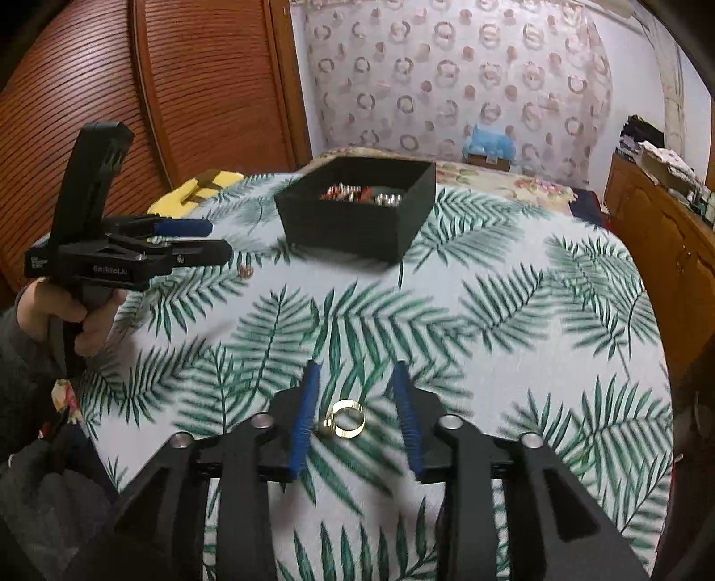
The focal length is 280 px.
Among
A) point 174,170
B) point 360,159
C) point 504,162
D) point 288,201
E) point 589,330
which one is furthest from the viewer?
point 504,162

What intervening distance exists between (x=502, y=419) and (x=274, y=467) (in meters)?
0.127

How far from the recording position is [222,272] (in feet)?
0.867

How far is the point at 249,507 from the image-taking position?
0.045m

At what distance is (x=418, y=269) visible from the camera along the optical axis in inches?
9.01

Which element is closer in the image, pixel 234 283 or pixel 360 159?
pixel 234 283

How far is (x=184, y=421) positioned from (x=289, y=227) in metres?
0.203

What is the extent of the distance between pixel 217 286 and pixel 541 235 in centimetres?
34.7

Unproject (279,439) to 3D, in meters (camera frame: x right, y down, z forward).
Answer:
(-0.023, 0.042, 0.074)

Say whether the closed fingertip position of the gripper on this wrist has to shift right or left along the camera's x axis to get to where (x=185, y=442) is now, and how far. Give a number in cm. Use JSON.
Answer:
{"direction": "left", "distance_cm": 5.2}

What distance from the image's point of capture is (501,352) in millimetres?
162

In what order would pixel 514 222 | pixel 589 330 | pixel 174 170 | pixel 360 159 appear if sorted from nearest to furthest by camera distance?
pixel 589 330 → pixel 514 222 → pixel 360 159 → pixel 174 170

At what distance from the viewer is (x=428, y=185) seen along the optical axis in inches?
10.16

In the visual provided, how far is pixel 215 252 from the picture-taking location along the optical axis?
0.170 metres

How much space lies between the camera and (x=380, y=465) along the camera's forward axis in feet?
0.411

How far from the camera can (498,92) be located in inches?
51.36

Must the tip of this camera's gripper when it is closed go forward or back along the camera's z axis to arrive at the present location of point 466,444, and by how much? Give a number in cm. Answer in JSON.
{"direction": "back", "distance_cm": 6.3}

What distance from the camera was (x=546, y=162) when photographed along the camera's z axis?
1.435 m

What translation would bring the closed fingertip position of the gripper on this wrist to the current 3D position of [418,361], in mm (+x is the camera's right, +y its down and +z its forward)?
(38, 1, 39)

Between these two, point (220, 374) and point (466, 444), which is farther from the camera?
point (220, 374)

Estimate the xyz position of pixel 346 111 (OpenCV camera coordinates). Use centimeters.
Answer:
(-7.4, -155.6, 185.9)

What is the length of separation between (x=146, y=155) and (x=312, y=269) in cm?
92.8

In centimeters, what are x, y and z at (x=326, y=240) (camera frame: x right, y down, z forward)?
(-2.8, -5.8, 25.6)

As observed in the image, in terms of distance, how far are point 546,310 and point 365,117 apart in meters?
2.231

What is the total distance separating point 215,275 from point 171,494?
252mm

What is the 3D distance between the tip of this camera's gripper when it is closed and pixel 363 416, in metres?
0.033
